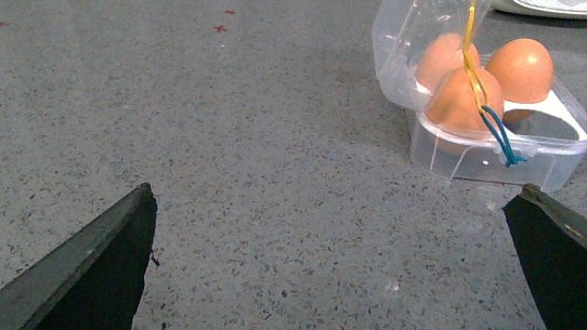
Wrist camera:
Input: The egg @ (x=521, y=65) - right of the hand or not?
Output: yep
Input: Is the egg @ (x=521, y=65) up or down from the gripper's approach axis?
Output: down
